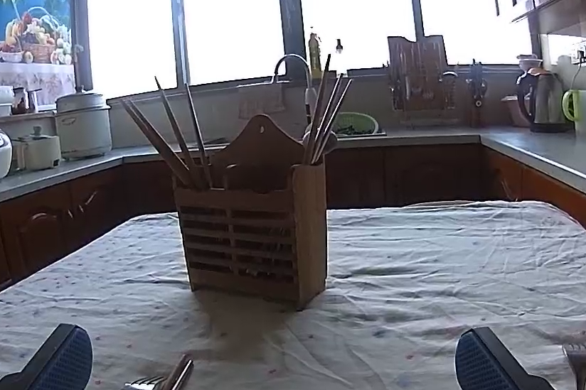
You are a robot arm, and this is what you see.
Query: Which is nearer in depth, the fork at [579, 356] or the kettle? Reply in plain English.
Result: Of the fork at [579, 356] and the kettle, nearest the camera position is the fork.
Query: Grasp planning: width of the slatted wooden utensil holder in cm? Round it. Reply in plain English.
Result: Measured across, the slatted wooden utensil holder comes to 16 cm.
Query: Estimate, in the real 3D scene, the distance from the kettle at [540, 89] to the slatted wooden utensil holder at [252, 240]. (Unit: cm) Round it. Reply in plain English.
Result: A straight line from the kettle at [540, 89] to the slatted wooden utensil holder at [252, 240] would be 147 cm long.
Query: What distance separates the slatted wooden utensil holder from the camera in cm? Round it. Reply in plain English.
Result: In camera coordinates, the slatted wooden utensil holder has a depth of 43 cm.
